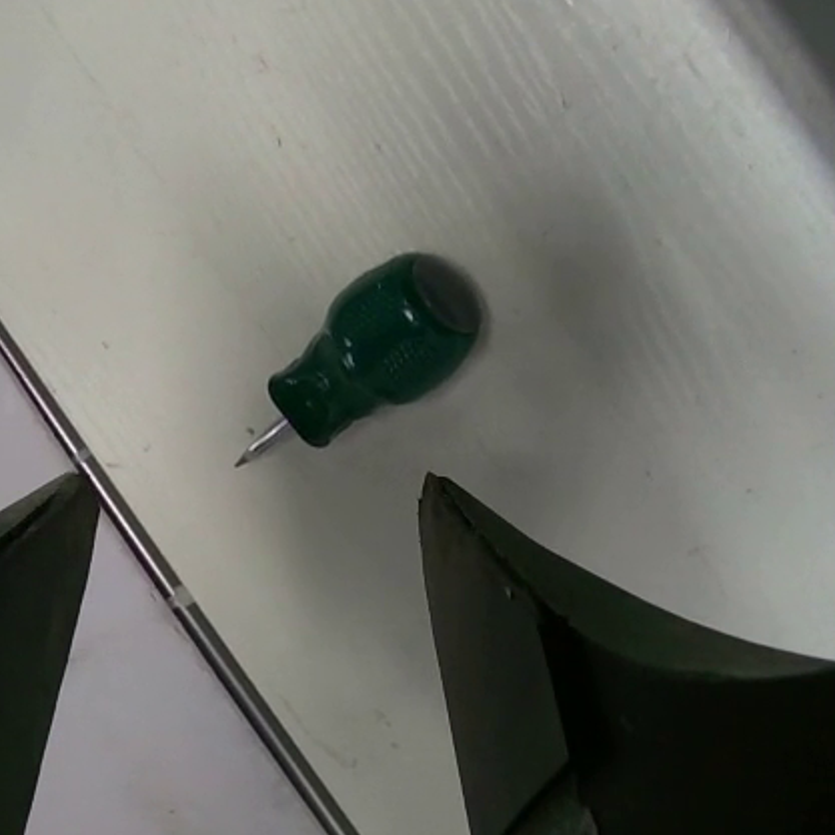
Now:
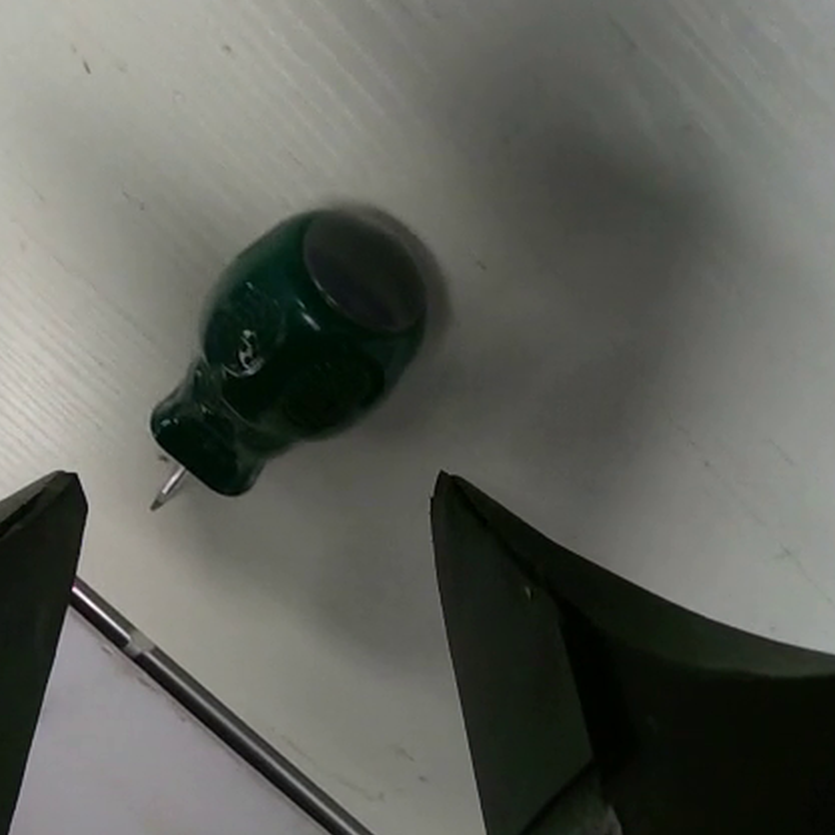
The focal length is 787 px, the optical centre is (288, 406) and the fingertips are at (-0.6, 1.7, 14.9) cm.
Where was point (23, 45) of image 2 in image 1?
[238, 121]
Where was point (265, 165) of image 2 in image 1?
[384, 224]
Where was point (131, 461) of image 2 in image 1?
[223, 426]
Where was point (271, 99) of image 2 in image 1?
[399, 182]
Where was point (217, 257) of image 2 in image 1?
[332, 280]
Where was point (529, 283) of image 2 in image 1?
[546, 326]
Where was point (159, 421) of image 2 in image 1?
[280, 381]
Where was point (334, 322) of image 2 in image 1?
[425, 320]
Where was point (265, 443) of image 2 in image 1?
[359, 402]
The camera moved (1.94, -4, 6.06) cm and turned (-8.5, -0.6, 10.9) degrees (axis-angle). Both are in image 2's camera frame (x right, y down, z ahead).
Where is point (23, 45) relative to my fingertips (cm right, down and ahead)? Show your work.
Same point in image 1: (238, 121)
Lens distortion: small
With the camera's turn undone = (238, 121) rotated by (8.5, 0.6, -10.9) degrees = (175, -3)
Shift in x = 175 − 23 = 152 px
Pixels from centre = 175 − 288 = -113 px
Depth = (focal length × move right − pixels from centre × move ahead) / shift = (787 × 1.94 − (-113) × 6.06) / 152 = (1526.78 − (-684.78)) / 152 = 2211.56 / 152 = 14.5 cm
Right of the camera = (x − centre x) × depth / focal length = (23 − 288) × 14.5 / 787 = -4.9 cm
Down from the camera = (y − centre y) × depth / focal length = (45 − 406) × 14.5 / 787 = -6.7 cm
Offset = (right, down, depth) − fingertips = (-4.9, -6.7, 14.5) − (-0.6, 1.7, 14.9) = (-4.3, -8.4, -0.4) cm
Would closing now pinch that exact spot? no
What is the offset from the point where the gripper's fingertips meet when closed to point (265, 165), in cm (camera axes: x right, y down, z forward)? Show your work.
Same point in image 1: (384, 224)
Lens distortion: small
With the camera's turn undone = (384, 224) rotated by (8.5, 0.6, -10.9) degrees = (348, 79)
Shift in y = 79 − 165 = -86 px
Pixels from centre = 79 − 406 = -327 px
Depth = (focal length × move down − pixels from centre × move ahead) / shift = (787 × (-4) − (-327) × 6.06) / (-86) = (-3148 − (-1981.62)) / (-86) = -1166.38 / (-86) = 13.6 cm
Right of the camera = (x − centre x) × depth / focal length = (265 − 288) × 13.6 / 787 = -0.4 cm
Down from the camera = (y − centre y) × depth / focal length = (165 − 406) × 13.6 / 787 = -4.2 cm
Offset = (right, down, depth) − fingertips = (-0.4, -4.2, 13.6) − (-0.6, 1.7, 14.9) = (0.2, -5.9, -1.3) cm
Would closing now pinch that exact spot? no
